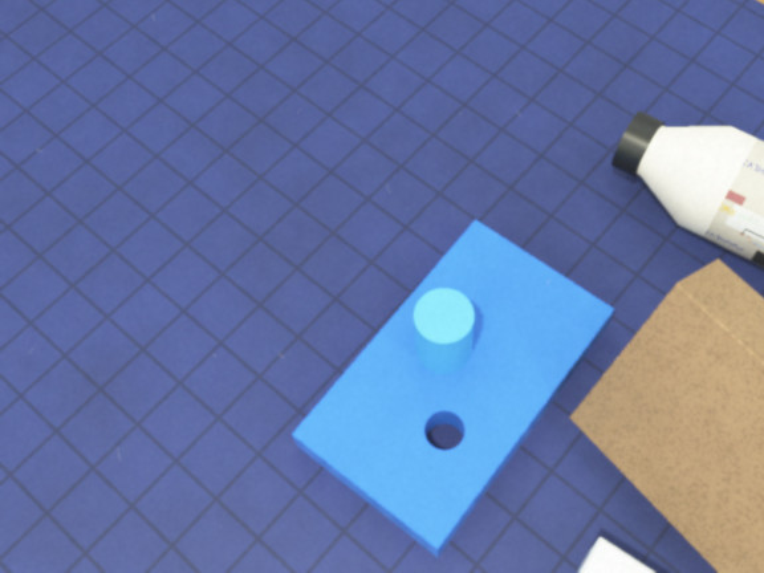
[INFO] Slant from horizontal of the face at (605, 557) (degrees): 0
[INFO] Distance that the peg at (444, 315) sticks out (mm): 35
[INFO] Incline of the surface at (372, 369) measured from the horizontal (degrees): 0
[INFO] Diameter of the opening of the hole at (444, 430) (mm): 17
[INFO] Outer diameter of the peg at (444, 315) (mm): 25
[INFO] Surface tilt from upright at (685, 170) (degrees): 44
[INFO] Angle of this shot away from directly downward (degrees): 26
